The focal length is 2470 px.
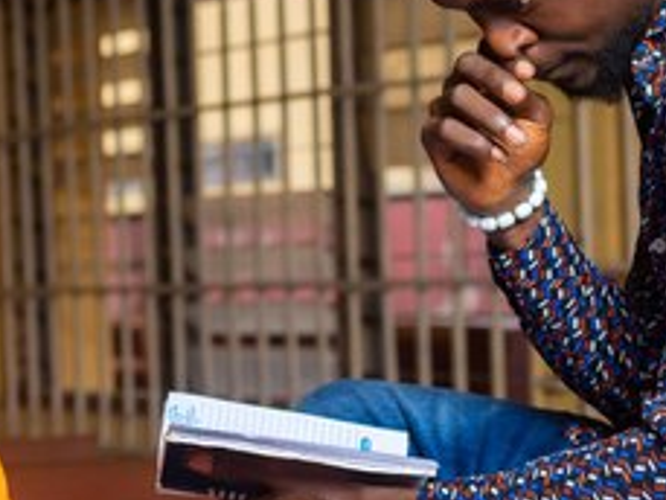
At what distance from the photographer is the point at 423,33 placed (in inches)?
252

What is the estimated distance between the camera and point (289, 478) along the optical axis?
7.30ft

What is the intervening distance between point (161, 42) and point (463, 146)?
5171 mm

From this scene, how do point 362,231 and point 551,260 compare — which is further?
point 362,231

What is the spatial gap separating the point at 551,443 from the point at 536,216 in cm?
23

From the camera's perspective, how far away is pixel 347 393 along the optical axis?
247 cm

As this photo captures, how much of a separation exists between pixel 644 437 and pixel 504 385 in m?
3.95

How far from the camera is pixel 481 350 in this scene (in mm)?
6181

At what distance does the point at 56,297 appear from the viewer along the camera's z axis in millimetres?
8040

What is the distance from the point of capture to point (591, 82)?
222 cm

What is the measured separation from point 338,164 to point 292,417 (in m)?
4.42

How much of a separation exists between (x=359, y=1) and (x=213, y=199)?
87 cm

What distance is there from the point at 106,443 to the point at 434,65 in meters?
1.98

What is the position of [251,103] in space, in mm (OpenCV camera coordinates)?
(-233, -419, 7078)

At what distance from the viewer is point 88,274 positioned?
797 centimetres

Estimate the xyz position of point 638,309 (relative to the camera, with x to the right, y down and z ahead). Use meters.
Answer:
(0.30, 0.06, 2.47)

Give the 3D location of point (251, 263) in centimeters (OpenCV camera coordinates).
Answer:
(-23, 4, 710)

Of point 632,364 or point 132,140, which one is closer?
point 632,364

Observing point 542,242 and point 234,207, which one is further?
point 234,207

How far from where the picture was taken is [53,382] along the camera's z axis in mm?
7999

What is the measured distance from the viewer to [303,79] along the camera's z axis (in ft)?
22.8
